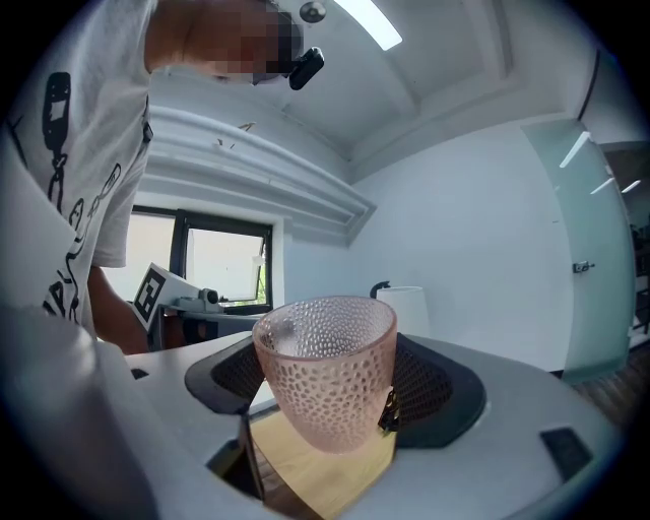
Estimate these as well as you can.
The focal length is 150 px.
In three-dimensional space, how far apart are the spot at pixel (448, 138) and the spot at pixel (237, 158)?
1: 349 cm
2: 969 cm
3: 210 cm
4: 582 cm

3: 210 cm

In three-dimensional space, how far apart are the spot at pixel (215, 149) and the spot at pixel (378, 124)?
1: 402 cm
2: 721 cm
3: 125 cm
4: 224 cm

4: 224 cm

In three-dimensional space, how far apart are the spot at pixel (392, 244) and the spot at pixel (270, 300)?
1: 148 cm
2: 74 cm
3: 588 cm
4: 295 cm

1: 148 cm

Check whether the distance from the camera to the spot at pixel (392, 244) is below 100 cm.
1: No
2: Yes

1: No

